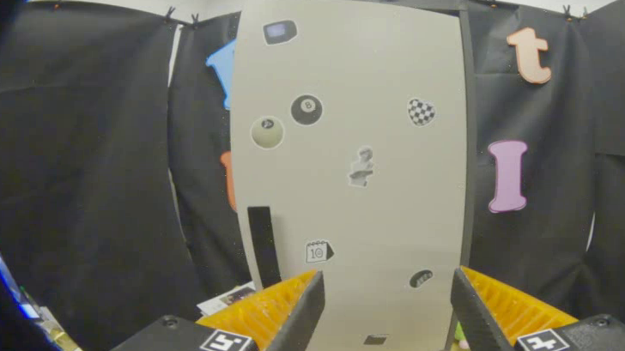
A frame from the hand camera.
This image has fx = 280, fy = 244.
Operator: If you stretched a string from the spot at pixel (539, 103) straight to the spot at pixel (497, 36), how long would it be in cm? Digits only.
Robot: 35.0
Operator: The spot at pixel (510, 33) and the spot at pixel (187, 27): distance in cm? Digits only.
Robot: 142.3
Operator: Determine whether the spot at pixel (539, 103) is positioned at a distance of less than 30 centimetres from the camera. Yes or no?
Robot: no
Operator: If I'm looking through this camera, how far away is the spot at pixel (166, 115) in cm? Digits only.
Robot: 106.5
